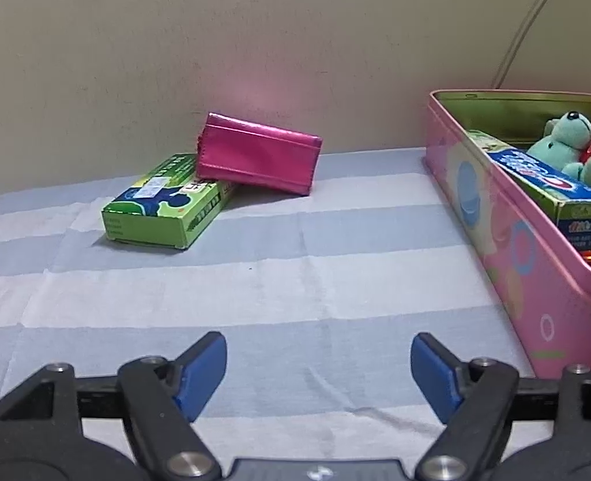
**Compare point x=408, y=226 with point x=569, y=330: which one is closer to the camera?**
point x=569, y=330

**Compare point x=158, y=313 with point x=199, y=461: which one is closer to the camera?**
point x=199, y=461

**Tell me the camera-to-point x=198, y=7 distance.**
roughly 360 millimetres

